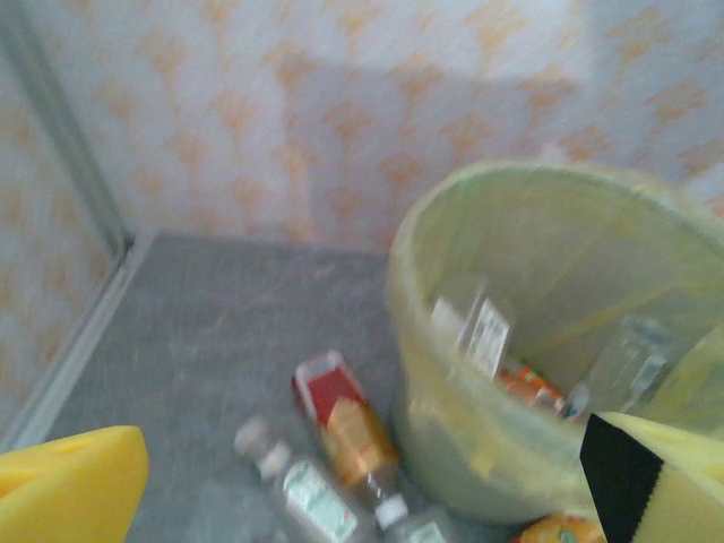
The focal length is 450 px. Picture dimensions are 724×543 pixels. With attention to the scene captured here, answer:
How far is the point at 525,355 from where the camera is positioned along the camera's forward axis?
55.2 cm

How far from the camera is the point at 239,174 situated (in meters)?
0.610

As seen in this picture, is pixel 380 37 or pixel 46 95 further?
pixel 46 95

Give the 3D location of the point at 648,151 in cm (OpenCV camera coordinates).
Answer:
(34.9, -14.5, 52.7)

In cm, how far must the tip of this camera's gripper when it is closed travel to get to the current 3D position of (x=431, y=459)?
33.6

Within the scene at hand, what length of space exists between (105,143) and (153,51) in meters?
0.164

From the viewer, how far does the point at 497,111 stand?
20.00 inches

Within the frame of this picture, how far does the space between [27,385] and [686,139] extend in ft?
2.826

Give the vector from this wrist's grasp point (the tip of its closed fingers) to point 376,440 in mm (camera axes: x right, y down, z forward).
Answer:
(19, 134, 352)

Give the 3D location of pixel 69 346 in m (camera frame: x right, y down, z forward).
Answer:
(-0.389, 0.101, 0.599)

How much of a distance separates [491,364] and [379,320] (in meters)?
0.203

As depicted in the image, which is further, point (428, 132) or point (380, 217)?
point (380, 217)

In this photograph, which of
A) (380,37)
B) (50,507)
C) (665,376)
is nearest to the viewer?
(50,507)

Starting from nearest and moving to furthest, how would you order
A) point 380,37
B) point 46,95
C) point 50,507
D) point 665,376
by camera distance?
point 50,507
point 665,376
point 380,37
point 46,95

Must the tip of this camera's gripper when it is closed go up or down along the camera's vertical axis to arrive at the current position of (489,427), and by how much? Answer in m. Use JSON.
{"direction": "down", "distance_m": 0.052}

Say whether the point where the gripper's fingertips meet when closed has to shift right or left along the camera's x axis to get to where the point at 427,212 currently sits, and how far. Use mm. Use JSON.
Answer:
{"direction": "right", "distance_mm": 54}

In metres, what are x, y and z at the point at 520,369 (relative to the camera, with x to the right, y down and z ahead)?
(0.193, 0.114, 0.521)

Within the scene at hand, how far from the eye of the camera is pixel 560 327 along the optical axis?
1.629ft

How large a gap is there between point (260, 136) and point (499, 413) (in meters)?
0.452

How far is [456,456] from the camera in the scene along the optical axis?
33.9 centimetres

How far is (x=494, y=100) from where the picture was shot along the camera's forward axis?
1.637 feet

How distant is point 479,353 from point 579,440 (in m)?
0.199

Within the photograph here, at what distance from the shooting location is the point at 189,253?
2.224 feet

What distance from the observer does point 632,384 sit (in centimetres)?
37.8

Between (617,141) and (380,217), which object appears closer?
(617,141)

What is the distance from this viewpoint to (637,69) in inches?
18.10

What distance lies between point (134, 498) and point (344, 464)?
14.83 inches
